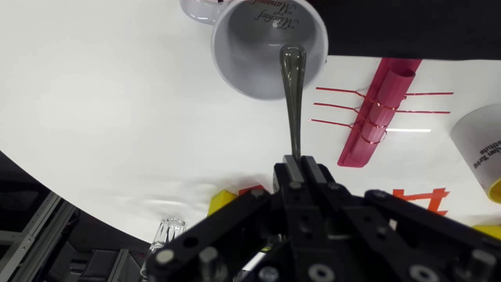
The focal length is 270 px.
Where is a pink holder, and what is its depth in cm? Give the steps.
Location: (382, 113)
Opposite edges: (362, 104), (392, 118)
Apparent size = √((392 - 362)² + (118 - 104)²) = 33 px
Real size ≈ 4.0 cm
Distance = focal length × real size / apparent size = 270 × 4.0 / 33 = 32.7 cm
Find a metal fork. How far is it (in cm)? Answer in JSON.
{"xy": [293, 89], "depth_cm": 18.1}
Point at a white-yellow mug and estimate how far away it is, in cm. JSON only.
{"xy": [477, 145], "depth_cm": 32.5}
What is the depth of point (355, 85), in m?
0.33
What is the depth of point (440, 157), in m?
0.41
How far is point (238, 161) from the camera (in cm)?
45.4
